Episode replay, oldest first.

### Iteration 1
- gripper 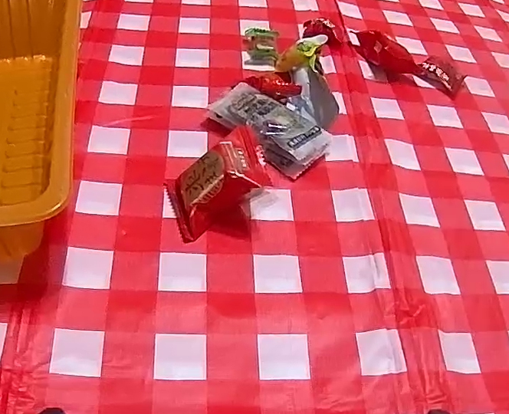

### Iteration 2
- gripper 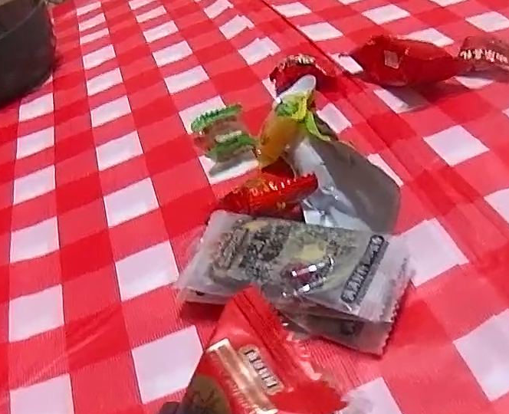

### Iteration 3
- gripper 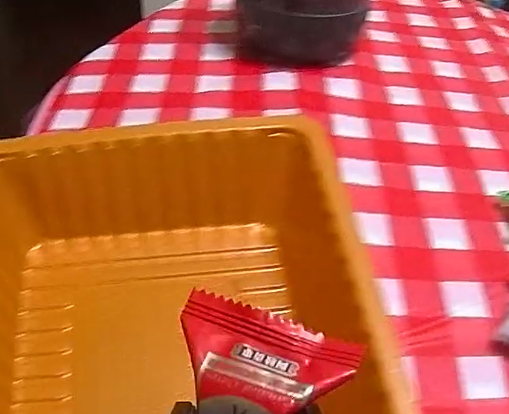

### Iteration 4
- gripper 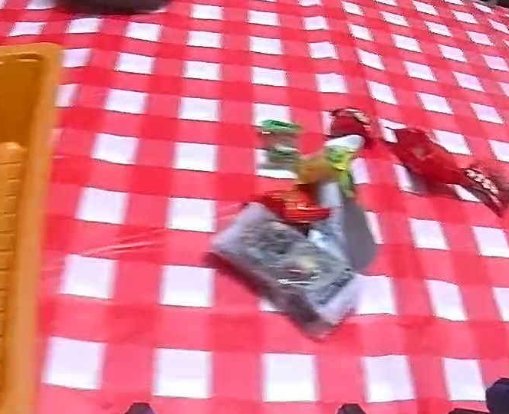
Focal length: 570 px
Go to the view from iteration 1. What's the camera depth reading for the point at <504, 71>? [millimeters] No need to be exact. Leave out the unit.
550

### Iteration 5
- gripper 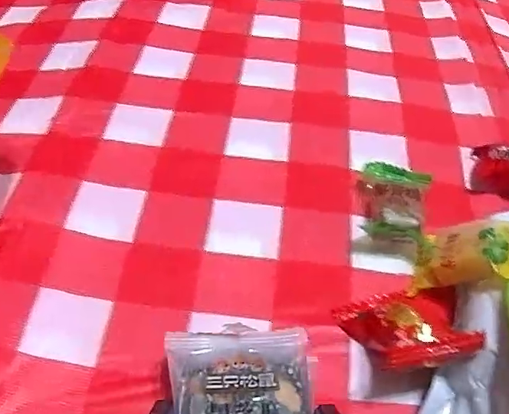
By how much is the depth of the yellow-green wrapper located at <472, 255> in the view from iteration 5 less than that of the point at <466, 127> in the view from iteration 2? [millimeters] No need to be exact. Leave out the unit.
92
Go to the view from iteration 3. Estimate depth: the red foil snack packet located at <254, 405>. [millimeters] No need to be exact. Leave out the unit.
135

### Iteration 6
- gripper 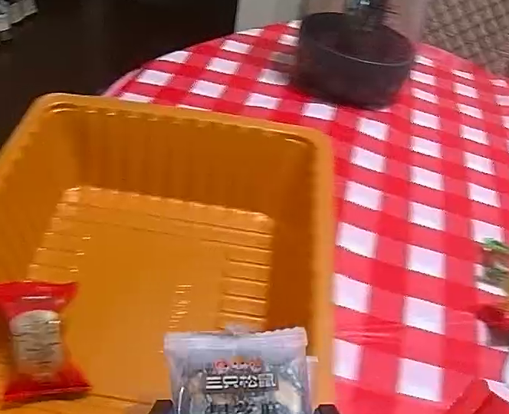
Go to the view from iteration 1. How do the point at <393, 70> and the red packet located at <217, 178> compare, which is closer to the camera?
red packet located at <217, 178>
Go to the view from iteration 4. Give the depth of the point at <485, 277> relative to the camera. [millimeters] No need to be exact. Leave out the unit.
369
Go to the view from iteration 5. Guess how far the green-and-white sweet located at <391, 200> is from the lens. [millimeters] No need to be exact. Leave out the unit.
226
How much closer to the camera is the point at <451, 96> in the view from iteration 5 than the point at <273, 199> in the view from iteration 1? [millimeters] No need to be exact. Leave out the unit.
83
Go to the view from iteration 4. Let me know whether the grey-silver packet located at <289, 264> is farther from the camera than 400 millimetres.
Nope.
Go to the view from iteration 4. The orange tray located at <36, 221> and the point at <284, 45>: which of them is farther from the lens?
point at <284, 45>
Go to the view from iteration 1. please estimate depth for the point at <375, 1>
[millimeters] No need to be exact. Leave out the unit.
603
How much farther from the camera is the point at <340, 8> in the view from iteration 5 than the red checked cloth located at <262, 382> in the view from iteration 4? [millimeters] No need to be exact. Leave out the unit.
79
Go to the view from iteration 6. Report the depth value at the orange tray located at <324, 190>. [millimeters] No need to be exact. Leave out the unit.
364
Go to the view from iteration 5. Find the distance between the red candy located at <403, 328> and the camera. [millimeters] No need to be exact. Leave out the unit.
177
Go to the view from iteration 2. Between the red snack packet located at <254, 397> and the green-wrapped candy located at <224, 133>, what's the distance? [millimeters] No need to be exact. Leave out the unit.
190
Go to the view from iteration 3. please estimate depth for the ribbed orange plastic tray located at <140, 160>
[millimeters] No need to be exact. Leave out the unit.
339
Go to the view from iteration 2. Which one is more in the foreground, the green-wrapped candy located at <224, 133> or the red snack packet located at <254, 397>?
red snack packet
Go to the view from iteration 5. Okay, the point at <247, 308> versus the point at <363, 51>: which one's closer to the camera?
point at <247, 308>
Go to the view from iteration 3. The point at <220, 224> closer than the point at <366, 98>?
Yep.
